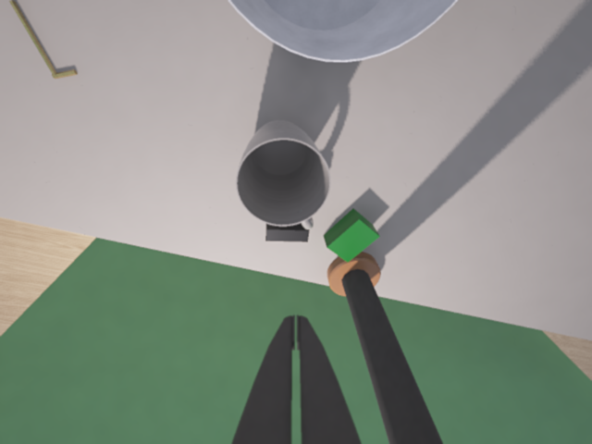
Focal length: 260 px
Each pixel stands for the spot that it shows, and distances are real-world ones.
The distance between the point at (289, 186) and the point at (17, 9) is 0.298 m.
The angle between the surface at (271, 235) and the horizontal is 2°.
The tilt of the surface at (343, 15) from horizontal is 0°.
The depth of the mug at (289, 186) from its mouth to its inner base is 0.109 m.
